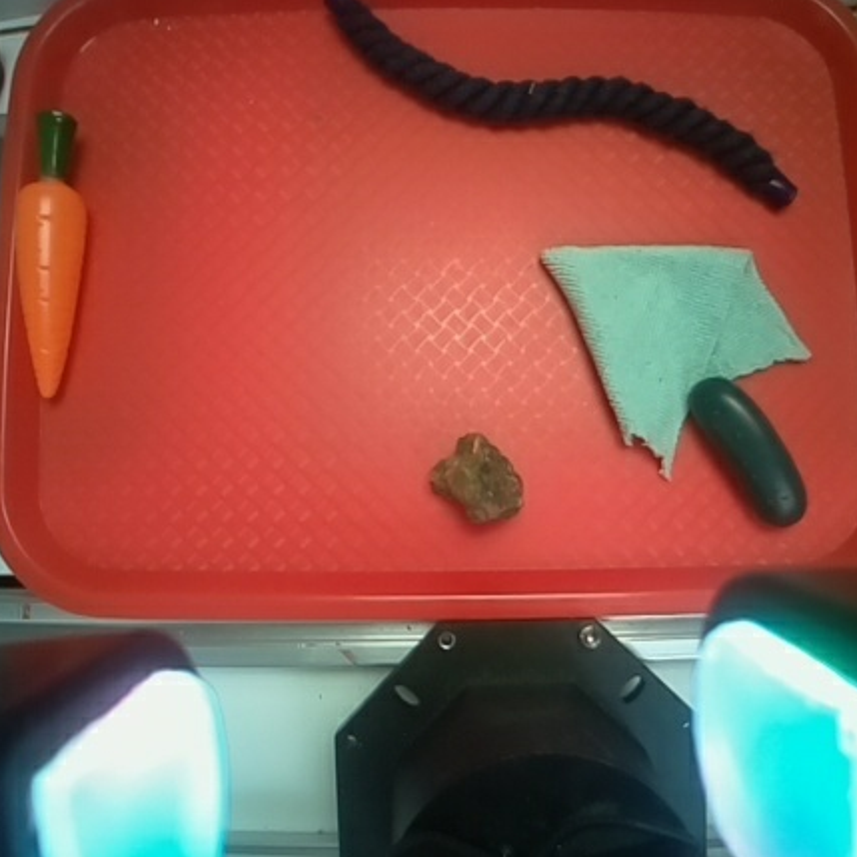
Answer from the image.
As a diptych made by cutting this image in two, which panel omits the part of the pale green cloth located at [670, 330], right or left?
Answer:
left
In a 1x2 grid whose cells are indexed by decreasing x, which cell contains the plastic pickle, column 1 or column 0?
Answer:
column 0
